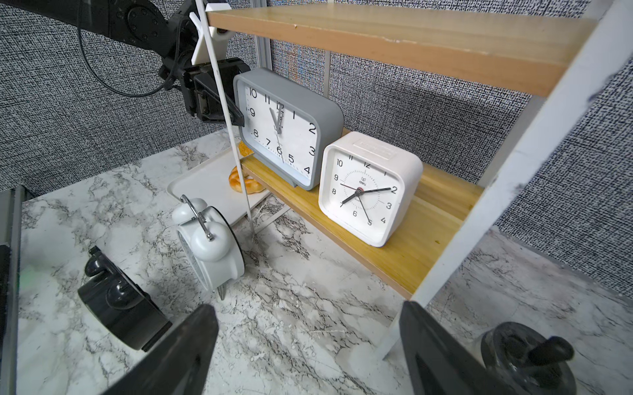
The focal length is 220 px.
What's the z-distance of the small white square clock near x=370, y=173 from the camera?
210 millimetres
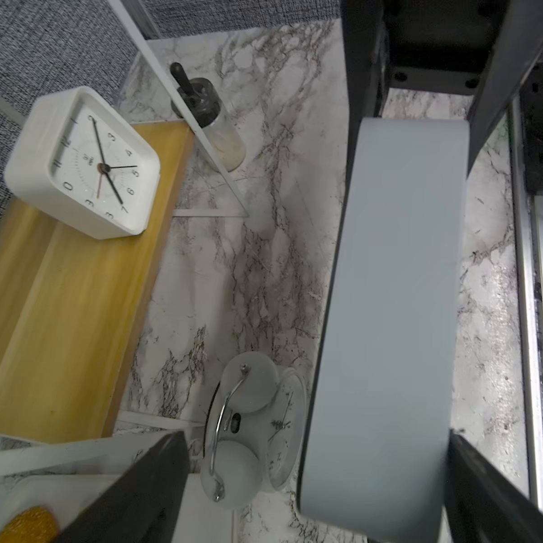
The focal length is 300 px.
What's the z-distance of the small white square clock near x=83, y=168 from the camera?
220 millimetres
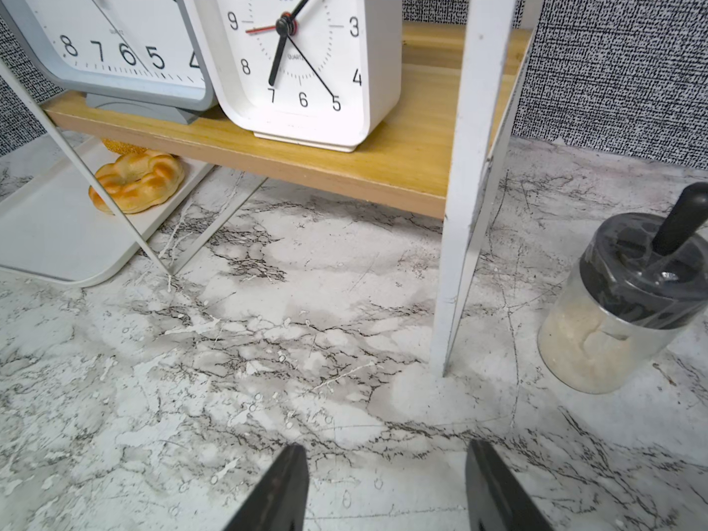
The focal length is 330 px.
What's the z-distance of the small white square clock near x=300, y=48 from the camera?
150 millimetres
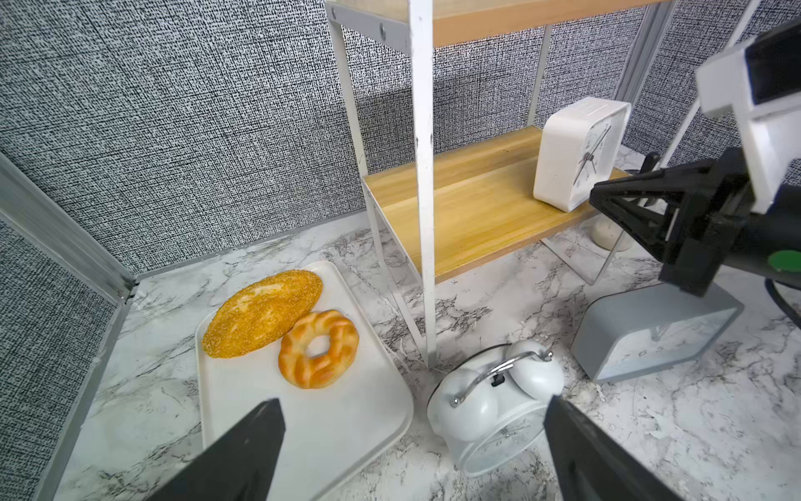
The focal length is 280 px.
What's the z-distance of the white rectangular tray near x=346, y=420 from the camera?
320 millimetres
